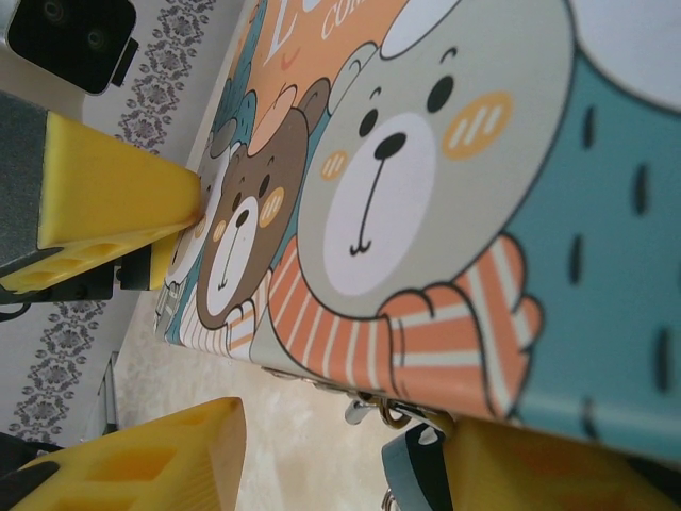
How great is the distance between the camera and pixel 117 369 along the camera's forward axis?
60.5cm

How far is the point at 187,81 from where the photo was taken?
69.2 centimetres

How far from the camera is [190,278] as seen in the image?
10.9 cm

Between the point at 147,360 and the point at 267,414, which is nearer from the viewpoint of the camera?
the point at 267,414

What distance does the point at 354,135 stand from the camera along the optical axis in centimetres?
6.0

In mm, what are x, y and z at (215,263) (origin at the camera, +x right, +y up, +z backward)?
(-29, -1, -95)

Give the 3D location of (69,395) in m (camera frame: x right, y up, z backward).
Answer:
(-0.440, -0.220, -0.672)

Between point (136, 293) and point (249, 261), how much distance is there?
700 millimetres

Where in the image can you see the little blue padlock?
(417, 471)

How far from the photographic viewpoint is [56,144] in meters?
0.103

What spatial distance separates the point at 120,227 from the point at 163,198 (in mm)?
13

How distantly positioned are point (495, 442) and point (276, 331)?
41 mm

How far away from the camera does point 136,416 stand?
427mm

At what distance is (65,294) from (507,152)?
177 mm

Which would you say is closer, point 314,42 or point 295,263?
point 295,263

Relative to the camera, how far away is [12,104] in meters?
0.105

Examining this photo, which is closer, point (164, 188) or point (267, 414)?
point (164, 188)

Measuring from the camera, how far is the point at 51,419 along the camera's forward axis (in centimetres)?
66.4
